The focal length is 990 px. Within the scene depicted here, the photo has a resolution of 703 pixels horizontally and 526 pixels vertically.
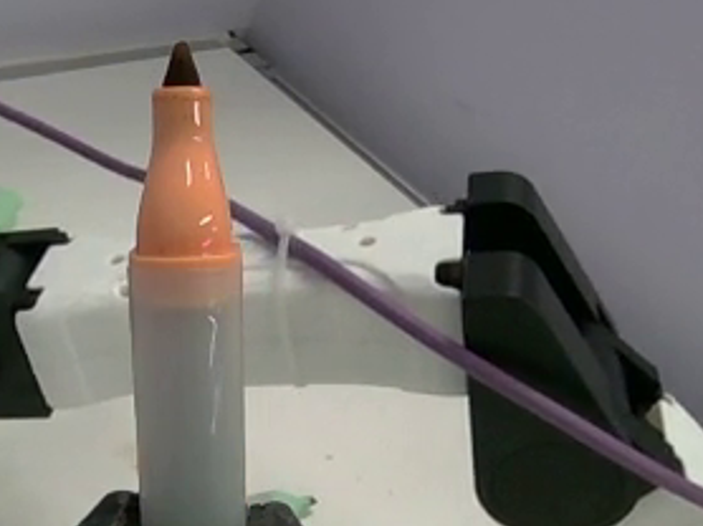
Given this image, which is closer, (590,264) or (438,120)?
(590,264)

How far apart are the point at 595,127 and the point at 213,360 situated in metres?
0.790

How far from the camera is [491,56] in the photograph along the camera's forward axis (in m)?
0.912

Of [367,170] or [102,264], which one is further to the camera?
[367,170]

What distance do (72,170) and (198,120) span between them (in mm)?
642

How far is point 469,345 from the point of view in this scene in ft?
1.162

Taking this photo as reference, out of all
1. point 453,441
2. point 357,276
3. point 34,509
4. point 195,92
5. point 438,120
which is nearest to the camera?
point 195,92

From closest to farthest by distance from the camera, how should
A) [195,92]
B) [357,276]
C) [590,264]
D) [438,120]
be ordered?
1. [195,92]
2. [357,276]
3. [590,264]
4. [438,120]

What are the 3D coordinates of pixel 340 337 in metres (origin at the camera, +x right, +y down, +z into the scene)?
(-0.005, 0.029, 0.378)

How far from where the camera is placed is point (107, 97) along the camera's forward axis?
2.728ft

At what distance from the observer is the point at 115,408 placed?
1.880 ft

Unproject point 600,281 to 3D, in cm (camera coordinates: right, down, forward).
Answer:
(21.4, 1.9, 89.5)

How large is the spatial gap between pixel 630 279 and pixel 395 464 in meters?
0.336

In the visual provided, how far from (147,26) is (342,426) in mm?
487

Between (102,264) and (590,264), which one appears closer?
(102,264)

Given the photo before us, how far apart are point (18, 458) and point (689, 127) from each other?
576 millimetres

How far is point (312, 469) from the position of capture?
1.976 ft

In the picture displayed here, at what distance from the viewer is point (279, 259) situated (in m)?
0.383

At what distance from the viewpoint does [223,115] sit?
0.888 metres

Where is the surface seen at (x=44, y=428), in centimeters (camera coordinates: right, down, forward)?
(-17.4, 9.3, 53.8)

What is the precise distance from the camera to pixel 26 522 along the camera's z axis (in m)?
0.486

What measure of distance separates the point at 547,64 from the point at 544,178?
95 mm

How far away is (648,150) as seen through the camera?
0.846 meters
